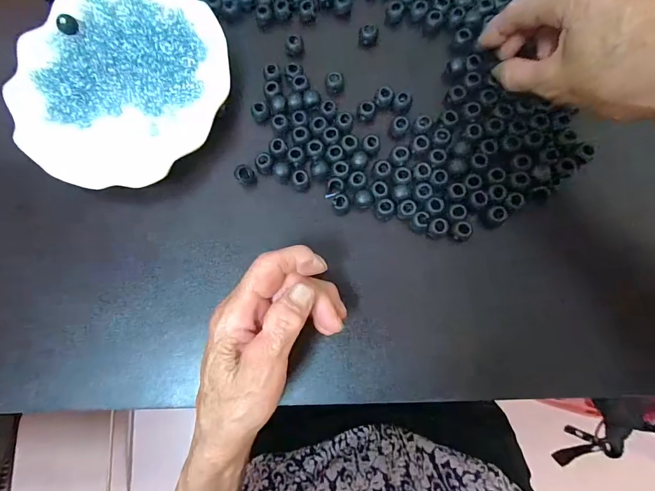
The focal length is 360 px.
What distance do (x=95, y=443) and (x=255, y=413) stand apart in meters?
1.191

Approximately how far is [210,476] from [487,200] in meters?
0.269

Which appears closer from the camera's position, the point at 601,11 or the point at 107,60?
the point at 601,11

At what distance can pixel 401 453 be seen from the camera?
36.2 centimetres

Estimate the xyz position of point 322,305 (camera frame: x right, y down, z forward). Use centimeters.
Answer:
(-0.4, 3.9, 23.8)

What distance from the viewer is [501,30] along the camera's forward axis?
0.266 m

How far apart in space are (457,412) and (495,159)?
1.189 feet

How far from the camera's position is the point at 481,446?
481 millimetres

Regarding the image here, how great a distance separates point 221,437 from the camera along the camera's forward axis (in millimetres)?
213

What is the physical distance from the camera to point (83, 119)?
295mm

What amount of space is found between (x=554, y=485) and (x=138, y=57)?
0.830 metres

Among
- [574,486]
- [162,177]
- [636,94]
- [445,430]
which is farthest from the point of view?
[574,486]

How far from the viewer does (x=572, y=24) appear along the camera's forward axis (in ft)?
0.704

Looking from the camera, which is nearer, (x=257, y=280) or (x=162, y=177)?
(x=257, y=280)

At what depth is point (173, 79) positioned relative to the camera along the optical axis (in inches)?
11.55

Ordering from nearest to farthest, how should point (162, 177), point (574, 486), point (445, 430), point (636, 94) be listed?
point (636, 94), point (162, 177), point (445, 430), point (574, 486)

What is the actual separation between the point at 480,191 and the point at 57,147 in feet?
1.117

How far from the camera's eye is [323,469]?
1.218ft

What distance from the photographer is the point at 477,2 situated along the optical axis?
30.1cm

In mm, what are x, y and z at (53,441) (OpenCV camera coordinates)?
(-717, 509, 910)

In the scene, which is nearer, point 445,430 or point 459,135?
point 459,135

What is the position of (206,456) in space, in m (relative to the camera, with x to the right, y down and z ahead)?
(-0.075, 0.129, 0.221)

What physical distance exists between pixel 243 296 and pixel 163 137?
16.3cm
